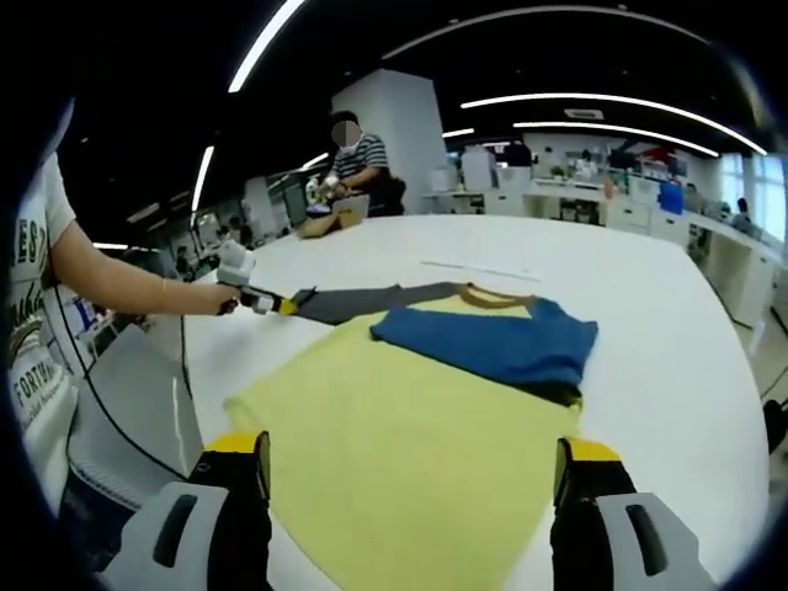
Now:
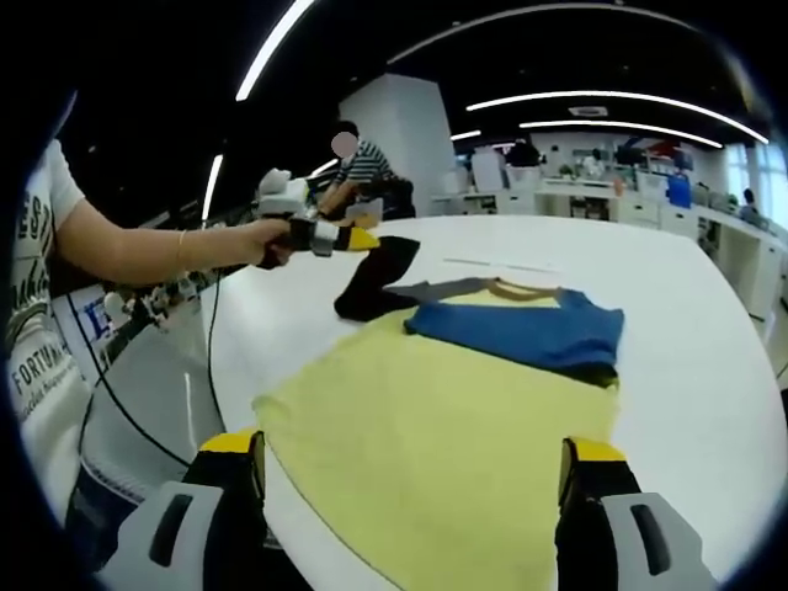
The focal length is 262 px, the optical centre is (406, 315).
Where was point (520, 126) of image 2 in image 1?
[513, 125]
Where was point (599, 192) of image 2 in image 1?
[589, 195]
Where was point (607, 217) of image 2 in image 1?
[596, 220]
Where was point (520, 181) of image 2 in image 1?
[509, 181]
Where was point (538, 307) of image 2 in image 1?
[508, 316]
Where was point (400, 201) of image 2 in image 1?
[389, 198]
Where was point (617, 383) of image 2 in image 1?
[580, 403]
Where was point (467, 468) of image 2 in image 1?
[415, 482]
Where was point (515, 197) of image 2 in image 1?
[503, 197]
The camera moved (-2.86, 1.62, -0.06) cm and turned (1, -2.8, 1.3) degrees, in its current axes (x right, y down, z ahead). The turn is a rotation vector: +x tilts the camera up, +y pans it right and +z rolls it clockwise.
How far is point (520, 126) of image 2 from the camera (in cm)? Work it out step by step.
Match in image 1: (513, 125)
Lens distortion: too large to triangulate
Depth ≈ 405.5 cm
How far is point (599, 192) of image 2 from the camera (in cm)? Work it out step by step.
Match in image 1: (589, 195)
Lens distortion: too large to triangulate
Depth ≈ 162.2 cm
